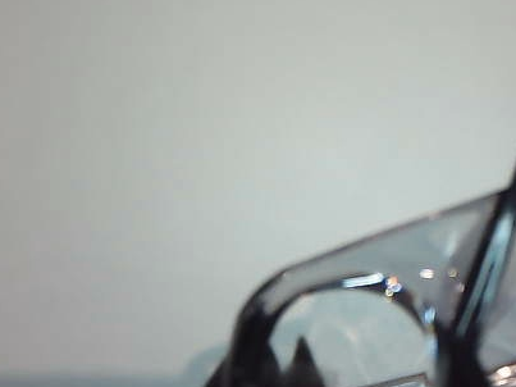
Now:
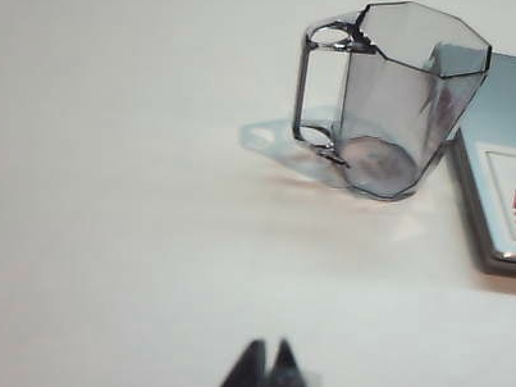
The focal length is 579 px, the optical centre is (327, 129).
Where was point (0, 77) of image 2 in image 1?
out of view
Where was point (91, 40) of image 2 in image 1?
out of view
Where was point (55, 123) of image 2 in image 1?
out of view
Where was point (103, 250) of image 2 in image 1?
out of view
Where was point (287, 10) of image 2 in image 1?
out of view
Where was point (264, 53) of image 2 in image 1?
[251, 95]
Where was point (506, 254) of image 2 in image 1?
out of view
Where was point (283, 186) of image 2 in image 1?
out of view
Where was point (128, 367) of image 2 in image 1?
out of view
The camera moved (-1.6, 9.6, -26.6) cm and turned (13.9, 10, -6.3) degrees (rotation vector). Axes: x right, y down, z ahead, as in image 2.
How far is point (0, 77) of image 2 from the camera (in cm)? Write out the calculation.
Match in image 1: out of view, so can't triangulate
Estimated depth ≈ 38.1 cm
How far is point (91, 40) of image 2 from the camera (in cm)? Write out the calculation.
Match in image 1: out of view, so can't triangulate
Estimated depth ≈ 43.4 cm
